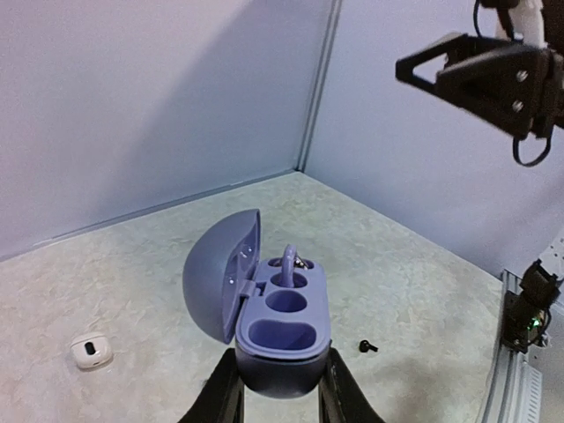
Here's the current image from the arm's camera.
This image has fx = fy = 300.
How far is the surface at (456, 84) from where the picture was taken in m?

0.149 meters.

What depth would a depth sensor at the camera report for the surface at (489, 34) in m?

0.537 meters.

Tell me the distance between the camera and the surface at (133, 319). I need it in m.

0.370 meters.

Estimate the distance that separates the surface at (456, 84) and the surface at (428, 148). I need it in m.

0.663 meters.

i need the depth for the surface at (50, 42)
I need it in m.

0.331 meters.

Guess how far the surface at (428, 148) is from the lens. I need it in m.

0.735 meters.

the depth at the surface at (482, 280) in m?

0.602 meters.

How far away does the surface at (232, 55) sit from the point where this was shot in m?

0.623 meters.

